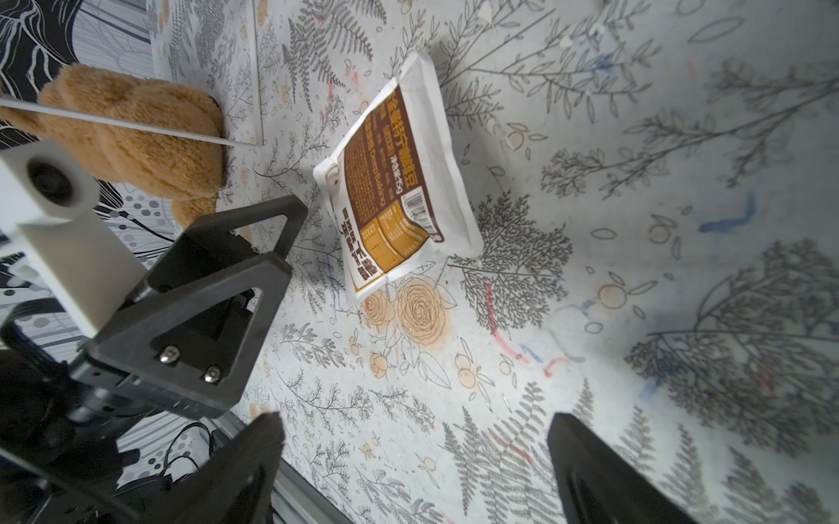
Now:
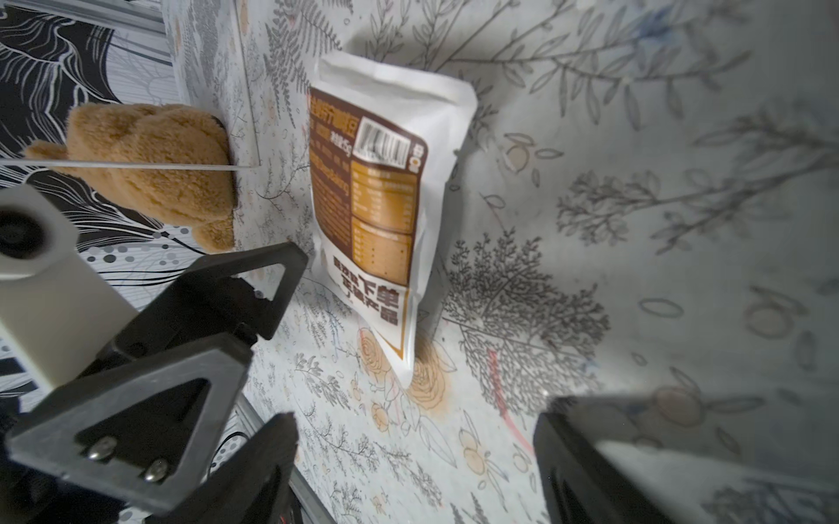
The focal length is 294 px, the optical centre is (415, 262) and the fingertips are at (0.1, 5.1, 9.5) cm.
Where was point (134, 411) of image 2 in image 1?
[186, 327]
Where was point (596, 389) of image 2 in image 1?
[562, 296]
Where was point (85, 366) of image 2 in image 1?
[118, 306]
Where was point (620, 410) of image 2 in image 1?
[577, 307]
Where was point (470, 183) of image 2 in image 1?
[479, 158]
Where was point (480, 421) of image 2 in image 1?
[474, 343]
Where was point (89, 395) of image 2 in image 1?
[162, 305]
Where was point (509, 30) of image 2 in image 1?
[514, 53]
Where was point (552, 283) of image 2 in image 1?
[536, 226]
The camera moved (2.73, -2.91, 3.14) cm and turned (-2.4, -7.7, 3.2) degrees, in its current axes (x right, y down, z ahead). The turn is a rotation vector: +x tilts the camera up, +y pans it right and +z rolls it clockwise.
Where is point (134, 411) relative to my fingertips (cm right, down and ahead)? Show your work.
In image 1: (186, 327)
Lens distortion: small
Corrected for the turn = (186, 327) rotated by (2.4, 7.7, -3.2) degrees = (249, 320)
Parallax in x = 249 - 134 = 115 px
Pixels from centre = 249 - 415 = -166 px
Depth = (focal length * move right - pixels from centre * move ahead) / parallax = (294 * 2.73 - (-166) * 3.14) / 115 = (802.62 - (-521.24)) / 115 = 1323.86 / 115 = 11.5 cm
Right of the camera: about -11.0 cm
Down from the camera: about 5.5 cm
From the fingertips = (right, down, depth) - fingertips = (-11.0, 5.5, 11.5) - (0.1, 5.1, 9.5) = (-11.1, 0.4, 2.0) cm
Between the fingers? no
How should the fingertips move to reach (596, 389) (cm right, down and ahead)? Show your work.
In image 1: (562, 296)
Lens distortion: small
Corrected for the turn = (562, 296) rotated by (2.4, 7.7, -3.2) degrees = (616, 276)
Parallax in y = 276 - 389 = -113 px
Pixels from centre = 276 - 262 = 14 px
Depth = (focal length * move down - pixels from centre * move ahead) / parallax = (294 * (-2.91) - 14 * 3.14) / (-113) = (-855.54 - 43.96) / (-113) = -899.5 / (-113) = 8.0 cm
Right of the camera: about 4.9 cm
Down from the camera: about 3.2 cm
From the fingertips = (right, down, depth) - fingertips = (4.9, 3.2, 8.0) - (0.1, 5.1, 9.5) = (4.8, -1.9, -1.5) cm
Between the fingers? no
